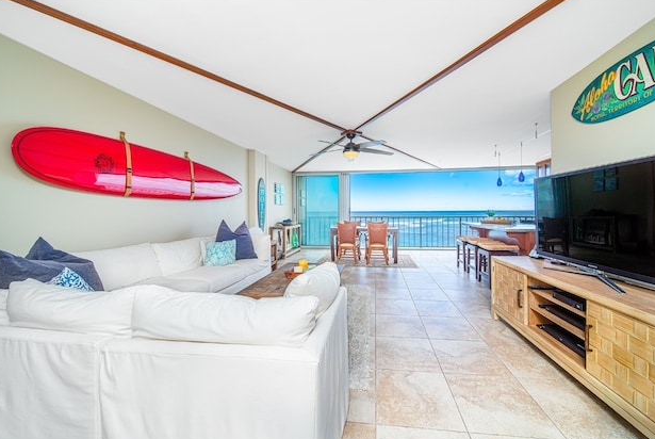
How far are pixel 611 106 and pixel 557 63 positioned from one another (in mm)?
535

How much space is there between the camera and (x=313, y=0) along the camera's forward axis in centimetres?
151

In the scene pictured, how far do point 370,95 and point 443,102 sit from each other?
88 centimetres

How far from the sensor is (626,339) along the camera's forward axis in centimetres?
129

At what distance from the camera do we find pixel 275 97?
9.18 ft

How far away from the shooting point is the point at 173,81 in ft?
8.04

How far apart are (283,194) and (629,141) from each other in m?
5.92

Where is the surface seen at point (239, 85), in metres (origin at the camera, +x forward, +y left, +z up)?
(2.51, 0.85, 1.29)

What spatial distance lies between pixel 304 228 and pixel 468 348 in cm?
594

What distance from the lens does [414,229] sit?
723 centimetres

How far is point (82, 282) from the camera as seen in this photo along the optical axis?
5.16ft

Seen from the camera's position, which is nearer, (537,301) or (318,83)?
(537,301)

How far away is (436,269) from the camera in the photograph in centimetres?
483

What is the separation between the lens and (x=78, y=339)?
0.95 metres

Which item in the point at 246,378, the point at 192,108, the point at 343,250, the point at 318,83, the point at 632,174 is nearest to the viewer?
the point at 246,378

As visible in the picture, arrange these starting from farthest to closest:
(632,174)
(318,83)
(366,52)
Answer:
1. (318,83)
2. (366,52)
3. (632,174)

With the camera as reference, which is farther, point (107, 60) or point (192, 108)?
point (192, 108)

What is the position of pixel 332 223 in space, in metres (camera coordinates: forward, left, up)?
(7.65, -0.15, -0.11)

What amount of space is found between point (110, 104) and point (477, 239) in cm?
516

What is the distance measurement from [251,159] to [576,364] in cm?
503

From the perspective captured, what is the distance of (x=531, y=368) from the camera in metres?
1.83

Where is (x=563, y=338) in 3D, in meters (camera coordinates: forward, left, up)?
(1.78, -1.62, -0.82)
